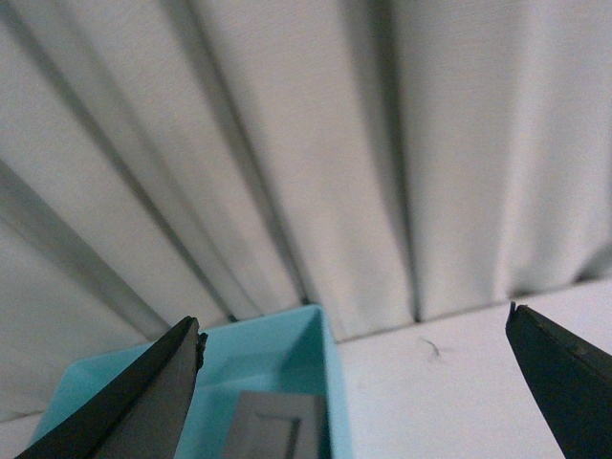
1. From where this photo was taken, how far away is the box at pixel (288, 367)?
17 in
2. From where this photo was taken, how far away is the spot at (451, 383)?
15 in
3. From where this photo was taken, how far away is the spot at (108, 114)?
9 in
4. From where this photo was taken, how far away is the slotted cube at pixel (278, 425)?
13 in
5. From where this photo was taken, how far away is the spot at (593, 195)?
13 in
6. From where this photo was taken, how far away is the spot at (236, 132)?
10 in
7. Figure out whether the spot at (404, 313) or the spot at (356, 147) is nearer the camera.
the spot at (356, 147)
